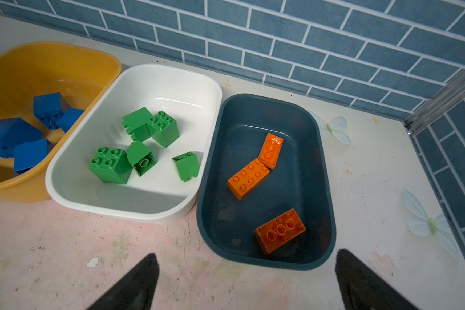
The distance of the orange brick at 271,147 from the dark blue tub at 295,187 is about 77 mm.
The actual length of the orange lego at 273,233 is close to 69 mm.
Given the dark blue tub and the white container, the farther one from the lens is the dark blue tub.
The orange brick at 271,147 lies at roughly 331 mm from the camera.
